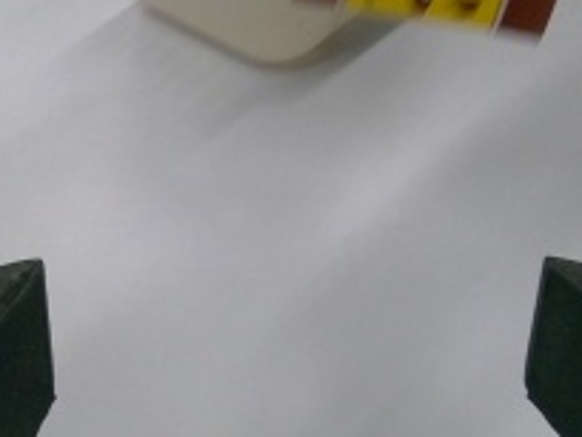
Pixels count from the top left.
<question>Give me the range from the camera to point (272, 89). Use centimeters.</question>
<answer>Approximately 27.7 centimeters.</answer>
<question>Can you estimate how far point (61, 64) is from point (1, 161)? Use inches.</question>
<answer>Approximately 2.9 inches.</answer>
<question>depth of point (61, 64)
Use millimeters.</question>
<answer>Approximately 321 millimeters.</answer>
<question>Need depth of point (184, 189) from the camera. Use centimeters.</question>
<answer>Approximately 24.4 centimeters.</answer>
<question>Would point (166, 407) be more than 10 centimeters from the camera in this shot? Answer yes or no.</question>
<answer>Yes.</answer>
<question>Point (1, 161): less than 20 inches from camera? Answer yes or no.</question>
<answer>Yes.</answer>
